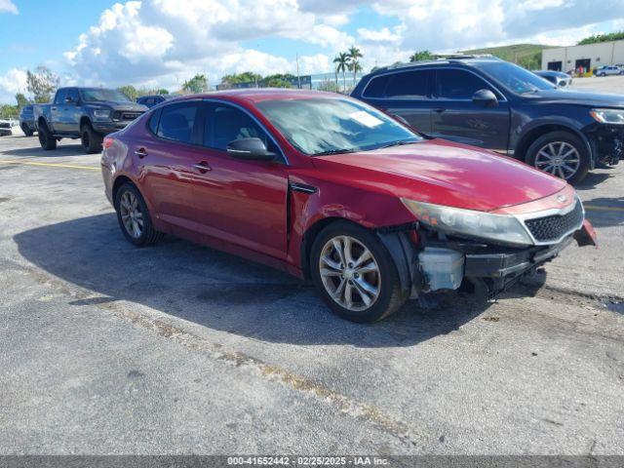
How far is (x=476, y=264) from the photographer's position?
10.9ft

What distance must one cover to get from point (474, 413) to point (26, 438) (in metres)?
2.28

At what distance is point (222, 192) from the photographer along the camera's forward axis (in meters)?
4.61

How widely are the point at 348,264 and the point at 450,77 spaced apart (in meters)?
5.46

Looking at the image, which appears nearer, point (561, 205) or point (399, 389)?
point (399, 389)

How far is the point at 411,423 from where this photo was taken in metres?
2.70

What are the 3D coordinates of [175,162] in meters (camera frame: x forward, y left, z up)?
(5.14, 1.29, 0.67)

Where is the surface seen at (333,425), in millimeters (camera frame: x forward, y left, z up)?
(2721, -109, -954)

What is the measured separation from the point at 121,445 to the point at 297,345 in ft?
4.17

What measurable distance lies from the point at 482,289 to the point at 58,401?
262 cm

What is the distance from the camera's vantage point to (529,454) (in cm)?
243

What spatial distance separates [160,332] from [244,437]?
1446 mm

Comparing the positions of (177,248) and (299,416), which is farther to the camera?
(177,248)

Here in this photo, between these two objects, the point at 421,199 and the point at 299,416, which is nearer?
the point at 299,416

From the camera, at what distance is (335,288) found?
3.92 metres

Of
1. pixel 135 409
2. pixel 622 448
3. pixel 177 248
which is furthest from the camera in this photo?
pixel 177 248

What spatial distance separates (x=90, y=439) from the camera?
8.99ft

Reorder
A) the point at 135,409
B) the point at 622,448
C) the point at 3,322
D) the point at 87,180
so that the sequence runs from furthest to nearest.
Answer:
the point at 87,180 → the point at 3,322 → the point at 135,409 → the point at 622,448

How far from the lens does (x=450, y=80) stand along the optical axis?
8.20 m

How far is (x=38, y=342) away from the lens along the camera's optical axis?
3875 mm

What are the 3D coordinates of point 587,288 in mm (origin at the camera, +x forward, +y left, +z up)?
(4215, -2125, -418)

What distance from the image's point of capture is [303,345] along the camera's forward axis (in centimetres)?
357

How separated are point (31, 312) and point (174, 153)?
73.3 inches
